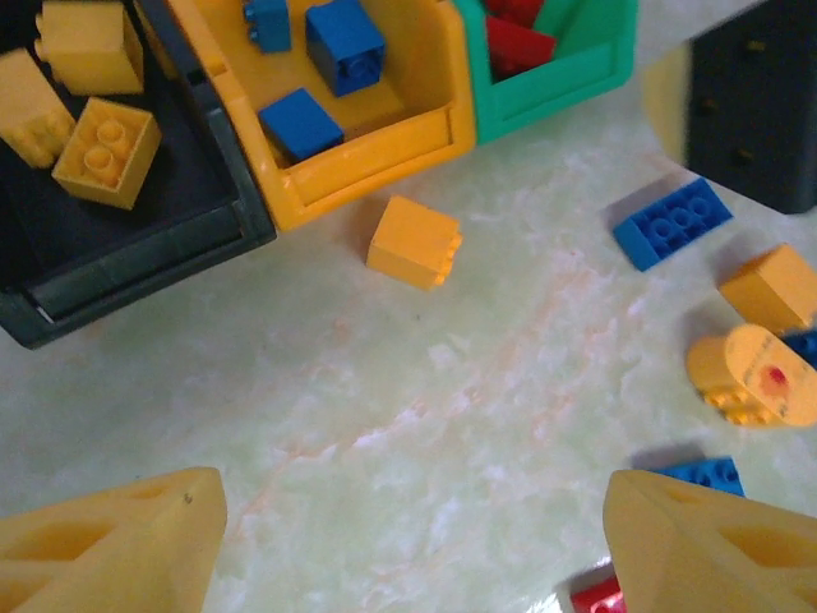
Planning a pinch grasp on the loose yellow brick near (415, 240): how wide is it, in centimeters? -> 4.4
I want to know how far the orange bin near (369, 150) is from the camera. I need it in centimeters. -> 25.3
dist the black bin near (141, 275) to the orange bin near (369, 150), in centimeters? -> 12.4
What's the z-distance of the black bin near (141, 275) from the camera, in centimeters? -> 22.7
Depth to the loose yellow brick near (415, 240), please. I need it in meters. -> 0.256
